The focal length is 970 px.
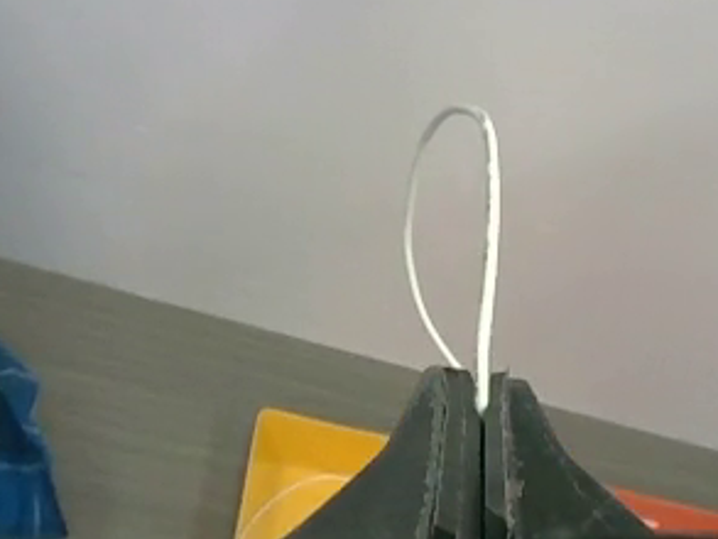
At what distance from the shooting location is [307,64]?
55.3cm

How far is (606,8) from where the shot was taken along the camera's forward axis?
0.48 m

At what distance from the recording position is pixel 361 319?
0.72m

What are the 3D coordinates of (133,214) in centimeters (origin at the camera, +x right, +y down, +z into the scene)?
(-15.1, -3.7, 68.5)

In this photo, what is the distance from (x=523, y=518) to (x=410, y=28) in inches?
18.09

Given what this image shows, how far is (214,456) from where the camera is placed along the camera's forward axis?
2.233ft

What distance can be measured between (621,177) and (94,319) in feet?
1.30

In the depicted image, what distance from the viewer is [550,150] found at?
1.838ft

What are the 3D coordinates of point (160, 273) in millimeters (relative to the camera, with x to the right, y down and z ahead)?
(-142, 3, 730)

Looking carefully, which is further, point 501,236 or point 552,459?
point 501,236

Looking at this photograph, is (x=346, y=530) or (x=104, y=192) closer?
(x=346, y=530)

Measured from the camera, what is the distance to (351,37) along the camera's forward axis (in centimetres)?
53.2

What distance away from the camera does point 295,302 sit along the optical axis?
0.73m

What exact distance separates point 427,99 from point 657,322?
23.9 cm

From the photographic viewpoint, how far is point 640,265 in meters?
0.62

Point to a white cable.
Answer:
[493, 221]

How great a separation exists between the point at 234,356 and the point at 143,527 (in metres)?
0.14
